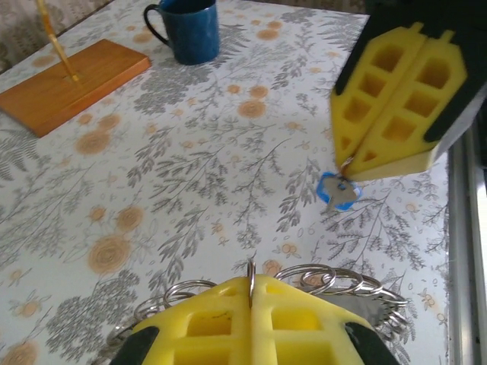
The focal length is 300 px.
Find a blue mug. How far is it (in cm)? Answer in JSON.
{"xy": [190, 20], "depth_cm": 43.3}
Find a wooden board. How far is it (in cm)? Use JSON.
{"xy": [48, 99], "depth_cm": 43.0}
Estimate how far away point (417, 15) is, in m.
0.112
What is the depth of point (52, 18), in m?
0.583
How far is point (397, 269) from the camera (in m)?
0.271
